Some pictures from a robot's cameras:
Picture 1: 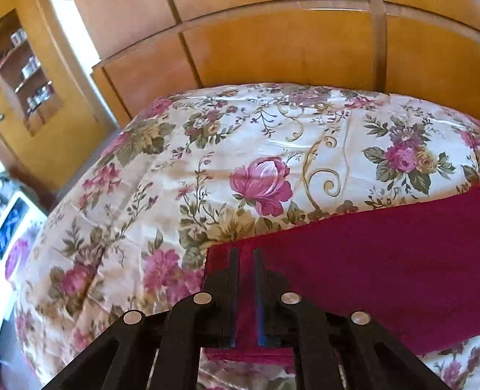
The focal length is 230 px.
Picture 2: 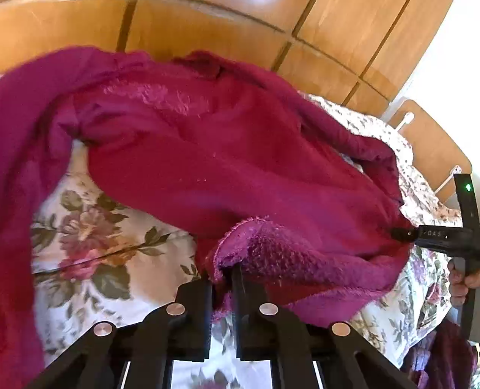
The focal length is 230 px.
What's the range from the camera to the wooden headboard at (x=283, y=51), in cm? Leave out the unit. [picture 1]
38.8

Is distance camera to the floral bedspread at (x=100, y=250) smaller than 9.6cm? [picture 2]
no

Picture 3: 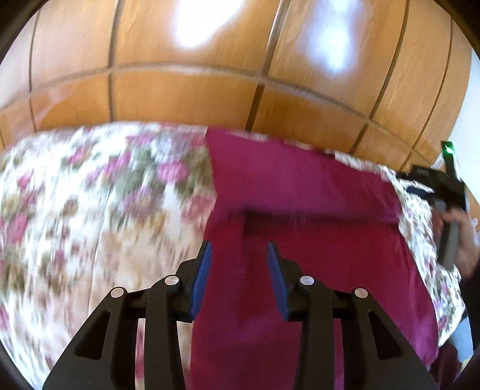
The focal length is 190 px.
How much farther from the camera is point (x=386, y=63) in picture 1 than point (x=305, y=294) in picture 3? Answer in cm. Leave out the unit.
23.0

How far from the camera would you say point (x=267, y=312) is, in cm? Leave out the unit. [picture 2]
7.3

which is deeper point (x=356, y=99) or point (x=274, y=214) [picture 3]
point (x=356, y=99)

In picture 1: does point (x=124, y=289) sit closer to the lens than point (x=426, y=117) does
yes

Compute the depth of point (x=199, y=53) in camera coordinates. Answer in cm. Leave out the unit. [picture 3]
32.1

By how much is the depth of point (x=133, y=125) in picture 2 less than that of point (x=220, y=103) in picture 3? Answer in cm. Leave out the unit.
25.0

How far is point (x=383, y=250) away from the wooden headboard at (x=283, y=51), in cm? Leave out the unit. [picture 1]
42.4

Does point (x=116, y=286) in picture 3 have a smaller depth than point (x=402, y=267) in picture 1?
no

